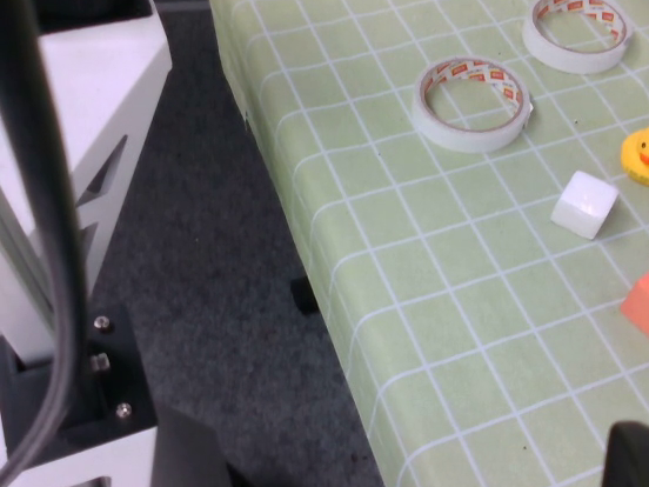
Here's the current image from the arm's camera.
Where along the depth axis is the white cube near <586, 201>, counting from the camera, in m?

around 0.510 m

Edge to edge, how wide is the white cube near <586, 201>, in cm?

around 3.4 cm

